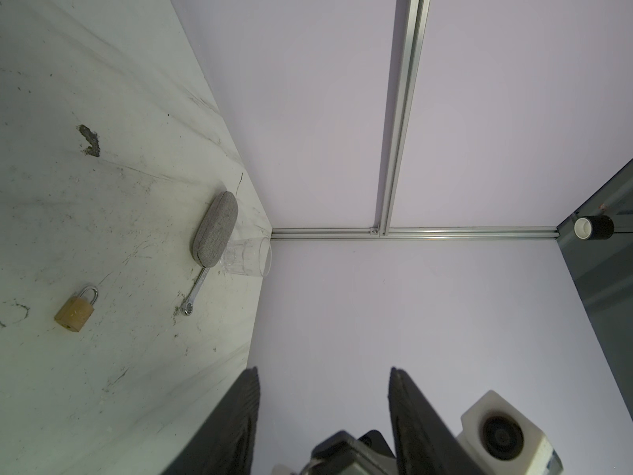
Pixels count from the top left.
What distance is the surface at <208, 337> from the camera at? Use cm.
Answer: It's roughly 53.8 centimeters from the lens.
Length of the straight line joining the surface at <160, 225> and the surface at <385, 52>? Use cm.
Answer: Close to 46.7 centimeters.
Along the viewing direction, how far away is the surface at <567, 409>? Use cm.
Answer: It's about 64.1 centimeters away.
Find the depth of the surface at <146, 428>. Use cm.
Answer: Roughly 38.1 centimeters from the viewpoint.
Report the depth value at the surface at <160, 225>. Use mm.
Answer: 404 millimeters from the camera.
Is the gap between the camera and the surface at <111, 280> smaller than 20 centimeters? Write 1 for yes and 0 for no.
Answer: 0
